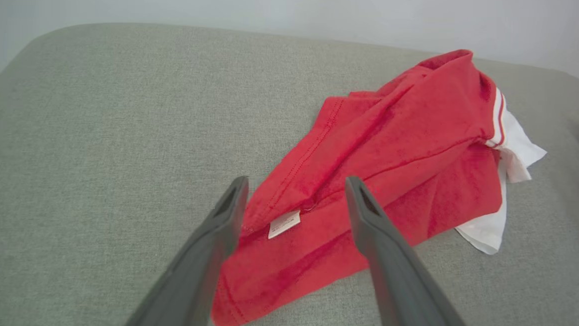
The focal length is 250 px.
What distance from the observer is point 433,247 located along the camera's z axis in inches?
8.19

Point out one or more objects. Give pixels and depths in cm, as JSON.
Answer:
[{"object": "small white label", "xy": [284, 222], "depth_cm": 17.9}]

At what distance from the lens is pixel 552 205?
0.250m

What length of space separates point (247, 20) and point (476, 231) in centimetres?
50.2

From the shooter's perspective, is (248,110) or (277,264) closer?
(277,264)

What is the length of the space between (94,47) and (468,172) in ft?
1.418

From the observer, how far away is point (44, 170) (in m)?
0.200

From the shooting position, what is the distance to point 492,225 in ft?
0.715

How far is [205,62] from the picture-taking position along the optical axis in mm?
289

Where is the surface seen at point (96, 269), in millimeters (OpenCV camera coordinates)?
(-136, 75, 170)

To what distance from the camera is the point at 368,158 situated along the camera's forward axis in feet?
0.640

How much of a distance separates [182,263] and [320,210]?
0.418ft

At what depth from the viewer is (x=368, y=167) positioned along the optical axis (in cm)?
19.2

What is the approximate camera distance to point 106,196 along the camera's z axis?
0.635 ft

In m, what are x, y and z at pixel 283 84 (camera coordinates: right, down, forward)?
(-0.007, -0.091, 0.283)

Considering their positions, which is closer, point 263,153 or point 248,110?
point 263,153

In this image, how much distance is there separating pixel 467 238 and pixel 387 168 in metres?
0.107
